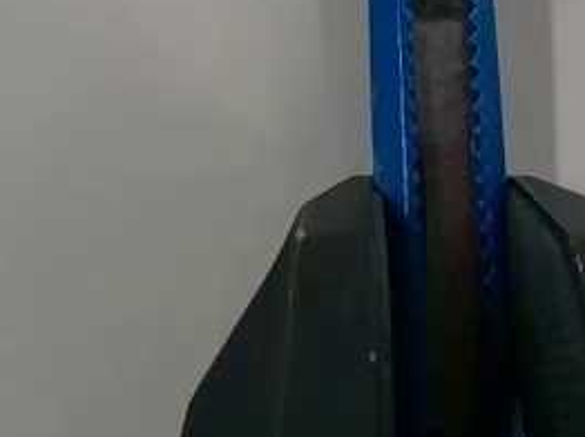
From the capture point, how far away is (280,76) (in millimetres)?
100

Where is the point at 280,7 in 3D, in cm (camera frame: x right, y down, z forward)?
(-0.1, -2.5, 10.2)

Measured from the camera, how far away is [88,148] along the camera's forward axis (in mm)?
101

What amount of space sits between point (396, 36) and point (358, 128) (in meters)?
0.01

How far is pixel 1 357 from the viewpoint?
0.10 m

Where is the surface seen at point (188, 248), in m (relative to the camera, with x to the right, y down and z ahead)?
(-0.011, 0.003, 0.097)

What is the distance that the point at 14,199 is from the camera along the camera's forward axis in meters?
0.10

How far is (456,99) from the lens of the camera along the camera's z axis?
96 millimetres

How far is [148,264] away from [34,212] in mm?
14

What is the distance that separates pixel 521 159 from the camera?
0.318 feet

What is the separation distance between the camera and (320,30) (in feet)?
0.33

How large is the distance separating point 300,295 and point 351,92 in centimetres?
3.4

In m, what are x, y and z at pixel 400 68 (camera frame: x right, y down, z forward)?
(0.012, -0.017, 0.096)

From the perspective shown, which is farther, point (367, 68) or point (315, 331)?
point (367, 68)

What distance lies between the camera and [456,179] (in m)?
0.09

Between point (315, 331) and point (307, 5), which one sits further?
point (307, 5)

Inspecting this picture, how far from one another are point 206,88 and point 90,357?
0.03 m

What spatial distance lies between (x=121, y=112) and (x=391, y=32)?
32 millimetres

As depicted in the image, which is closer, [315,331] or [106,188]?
[315,331]

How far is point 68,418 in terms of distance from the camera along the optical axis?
95 mm

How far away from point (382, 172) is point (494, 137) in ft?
0.04
